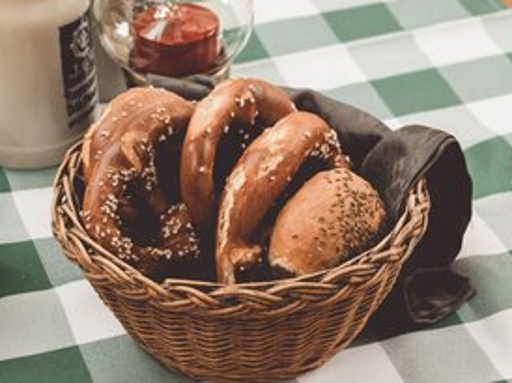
Is the spot at pixel (148, 146) set back farther from the camera than the spot at pixel (369, 71)? Answer: No.
Quick check: how far is the pretzel at (141, 176) from the spot at pixel (369, 71)? (in millimeters) Leave out the unit. Answer: 365
So how far away from us is the pretzel at (141, 176) in this picture? (in millimeters) Leave out the unit. Answer: 1179
How far does the camera sit from the spot at pixel (494, 152)? (in millimeters) Leave out the unit. Answer: 1401
How distant is the spot at pixel (113, 241) from the spot at pixel (494, 152)? (in millimeters) Leave out the unit. Answer: 374
Distance of the spot at pixel (113, 241) from camera < 2000 mm? Answer: Yes.
